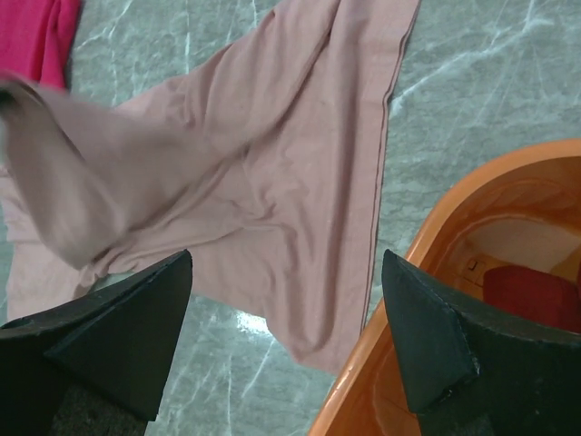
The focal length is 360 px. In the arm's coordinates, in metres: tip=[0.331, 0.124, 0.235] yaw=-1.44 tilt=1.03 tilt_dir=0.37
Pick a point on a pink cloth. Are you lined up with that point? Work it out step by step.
Pink cloth: pixel (245, 163)
Where the gripper would land, going straight down: (377, 258)
Offset right in the image ~ -0.148 m
Offset up in the image ~ 0.108 m
Image right, in the arm's axes = (cos(yaw), sin(yaw)) = (cos(-1.44), sin(-1.44)) = (0.130, -0.991)
Image up, in the arm's axes = (-sin(yaw), cos(yaw)) = (0.991, 0.130)
Move = offset right * image right + offset up * image up = -0.148 * (0.130, -0.991) + 0.108 * (0.991, 0.130) = (0.088, 0.161) m
Target = tip + move = (0.331, 0.124) + (0.088, 0.161) = (0.419, 0.285) m
Distance to move = sqrt(0.088**2 + 0.161**2) = 0.183 m
Lined up (within 0.02 m)? 0.183 >= 0.02, so no
